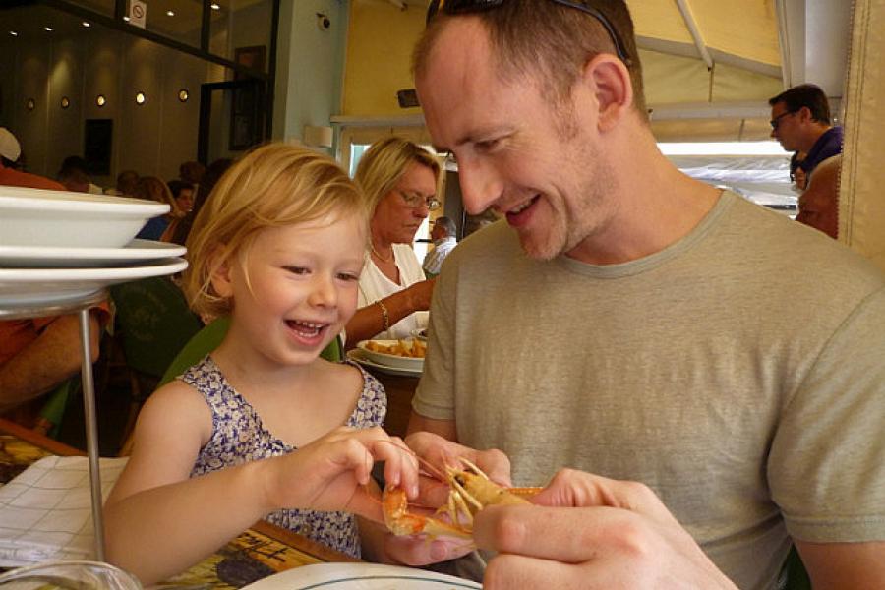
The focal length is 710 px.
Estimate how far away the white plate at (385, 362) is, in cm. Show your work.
Edge pixels: (347, 353), (423, 368)
True size ≈ 25.1 cm
Size in pixels = √((423 − 347)² + (368 − 353)²) = 77 px
Depth = focal length × true size / size in pixels = 710 × 25.1 / 77 = 231.4 cm
